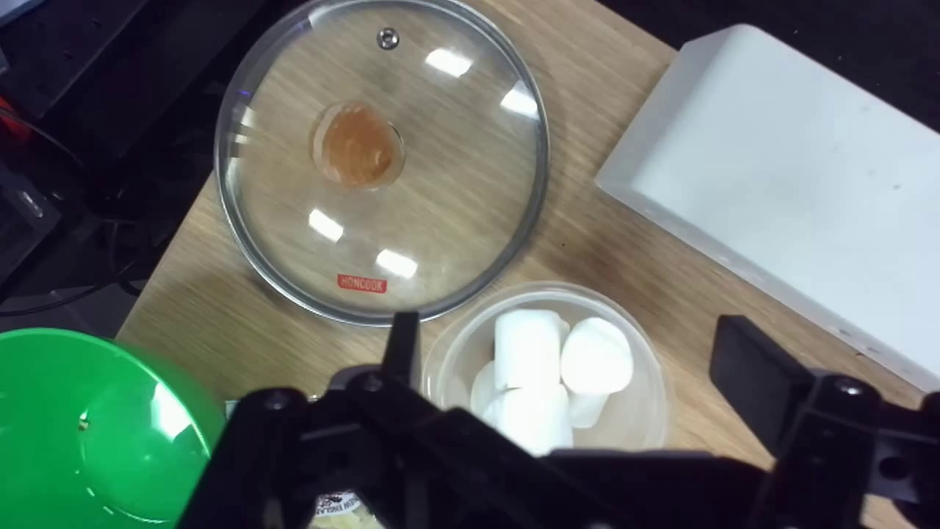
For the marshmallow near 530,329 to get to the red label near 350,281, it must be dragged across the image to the left.
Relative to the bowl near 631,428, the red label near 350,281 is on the left in the image.
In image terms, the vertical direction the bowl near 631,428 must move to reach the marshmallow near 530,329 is up.
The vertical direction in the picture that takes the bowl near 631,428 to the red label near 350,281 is up.
